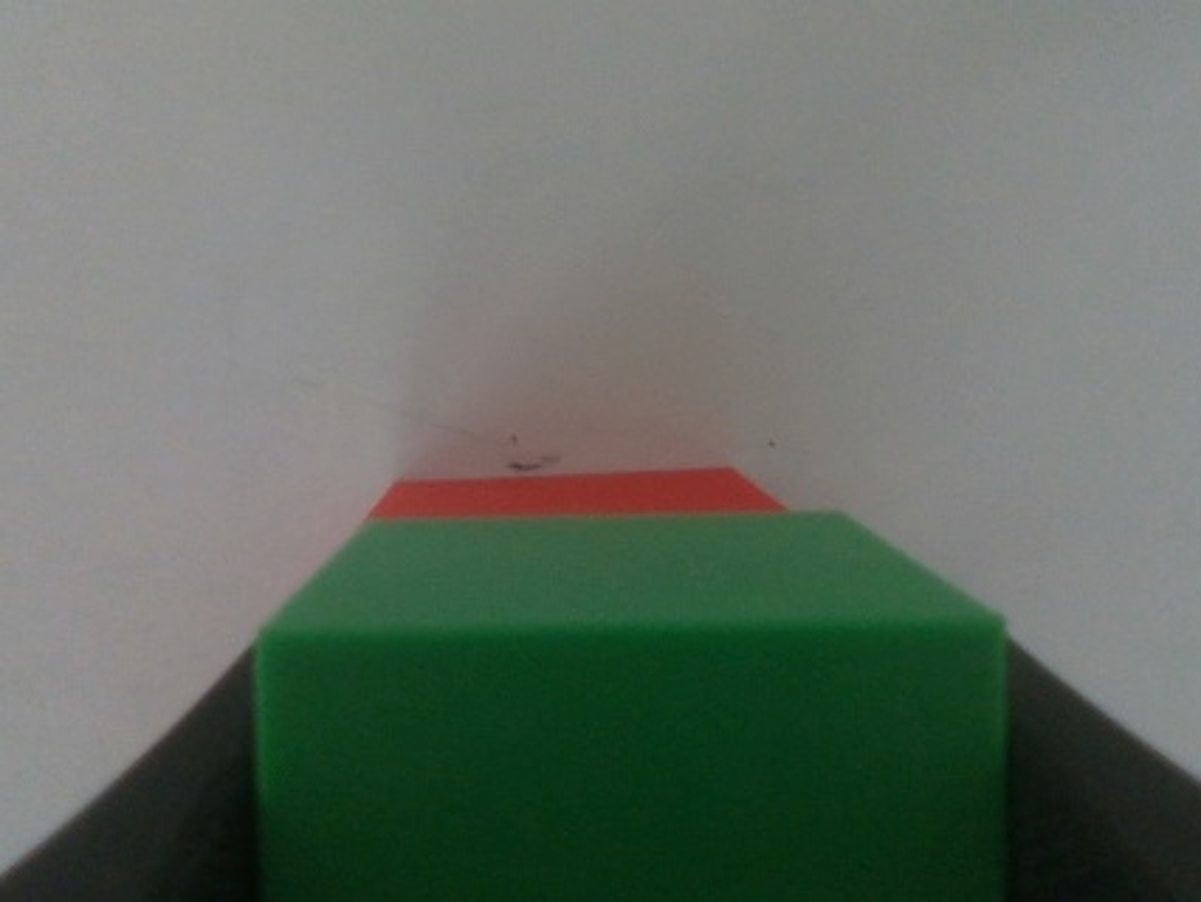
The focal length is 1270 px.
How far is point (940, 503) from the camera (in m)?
0.179
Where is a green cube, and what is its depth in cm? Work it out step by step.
Location: (663, 706)
Edges: (257, 708), (1004, 705)
Apparent size = √((1004 − 257)² + (708 − 705)²) = 747 px
Physical size ≈ 5.4 cm
Depth = focal length × physical size / apparent size = 1270 × 5.4 / 747 = 9.2 cm
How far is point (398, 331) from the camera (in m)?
0.172
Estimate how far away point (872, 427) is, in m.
0.178
